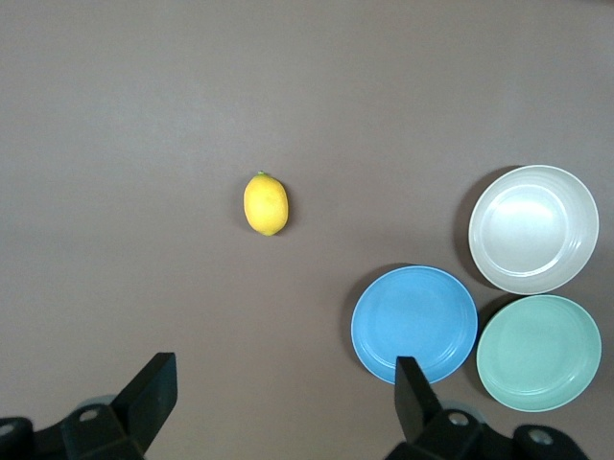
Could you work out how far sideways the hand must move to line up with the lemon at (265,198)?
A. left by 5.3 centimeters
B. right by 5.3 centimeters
A.
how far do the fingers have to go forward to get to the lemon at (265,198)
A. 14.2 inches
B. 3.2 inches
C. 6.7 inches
A.
